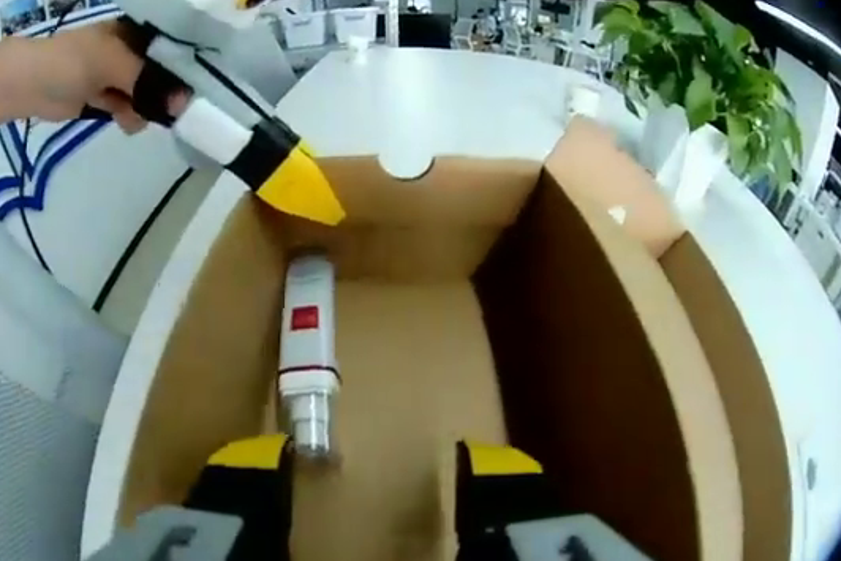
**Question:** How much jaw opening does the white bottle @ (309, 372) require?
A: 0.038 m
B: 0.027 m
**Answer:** B

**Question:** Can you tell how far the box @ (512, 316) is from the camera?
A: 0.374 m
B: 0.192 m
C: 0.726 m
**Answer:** B

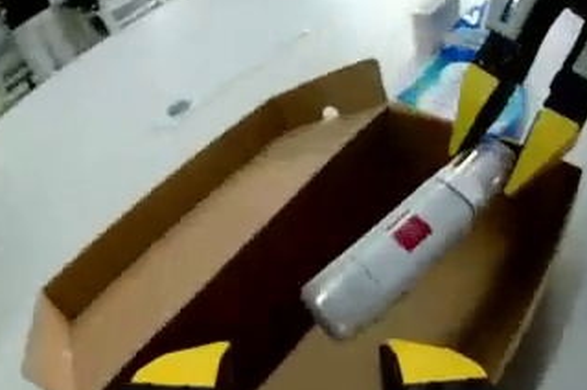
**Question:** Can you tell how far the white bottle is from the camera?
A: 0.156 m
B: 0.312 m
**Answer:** A

